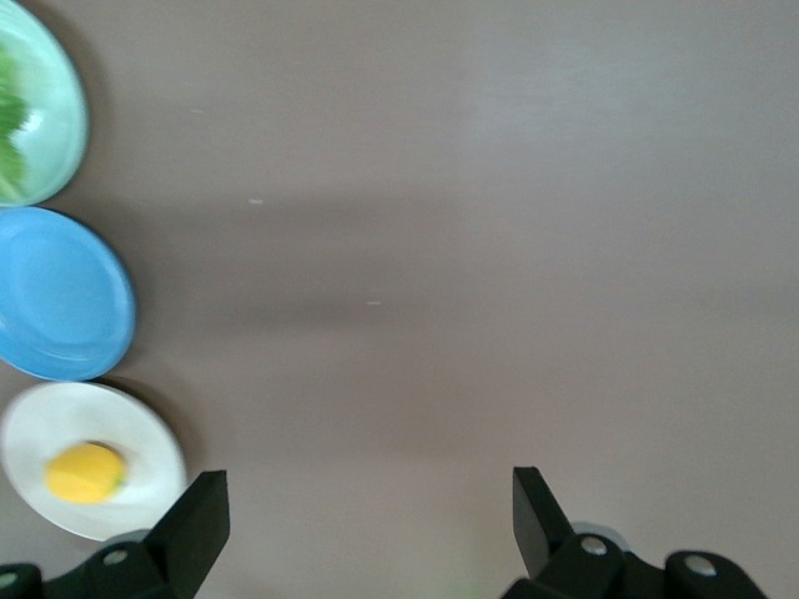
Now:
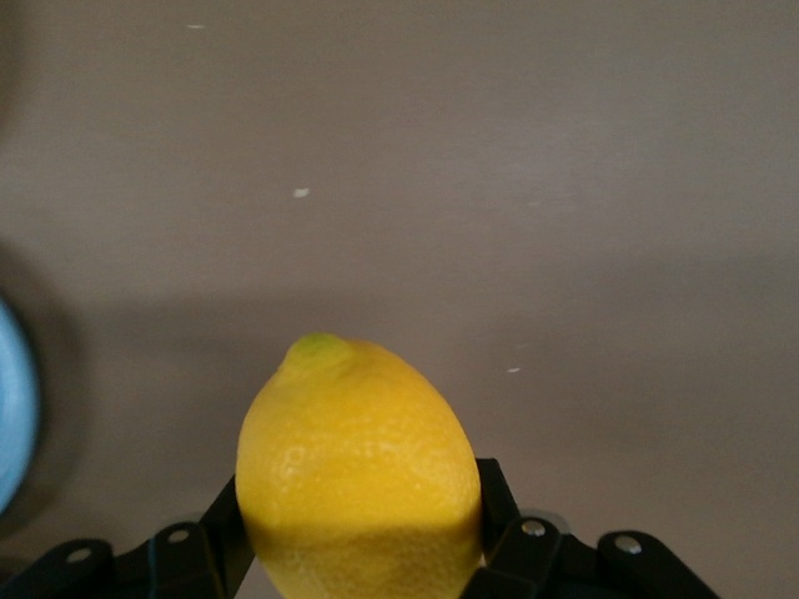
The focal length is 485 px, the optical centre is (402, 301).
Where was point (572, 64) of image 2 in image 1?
[406, 126]
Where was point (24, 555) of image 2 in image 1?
[135, 376]
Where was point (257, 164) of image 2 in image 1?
[233, 183]
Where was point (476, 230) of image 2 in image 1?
[352, 222]
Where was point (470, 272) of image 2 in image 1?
[349, 245]
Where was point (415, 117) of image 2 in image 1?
[315, 158]
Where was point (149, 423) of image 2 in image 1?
[187, 316]
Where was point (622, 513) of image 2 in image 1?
[441, 385]
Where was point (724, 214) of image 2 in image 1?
[503, 216]
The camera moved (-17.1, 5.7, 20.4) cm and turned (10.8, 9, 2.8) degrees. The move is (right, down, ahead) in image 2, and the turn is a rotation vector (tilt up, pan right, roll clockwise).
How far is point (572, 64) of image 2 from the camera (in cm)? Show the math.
Same point in image 1: (406, 126)
Lens distortion: small
With the camera's turn undone = (406, 126) rotated by (-10.8, -9, -2.8) degrees = (325, 224)
Disparity in x = 325 - 572 = -247 px
Pixels from centre = 325 - 402 = -77 px
Depth = (focal length * move right - pixels from centre * move ahead) / disparity = (485 * (-17.1) - (-77) * 20.4) / (-247) = (-8293.5 - (-1570.8)) / (-247) = -6722.7 / (-247) = 27.2 cm
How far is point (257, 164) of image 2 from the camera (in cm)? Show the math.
Same point in image 1: (233, 183)
Lens distortion: small
With the camera's turn undone = (233, 183) rotated by (-10.8, -9, -2.8) degrees = (144, 282)
Disparity in y = 282 - 164 = 118 px
Pixels from centre = 282 - 301 = -19 px
Depth = (focal length * move down - pixels from centre * move ahead) / disparity = (485 * 5.7 - (-19) * 20.4) / 118 = (2764.5 - (-387.6)) / 118 = 3152.1 / 118 = 26.7 cm
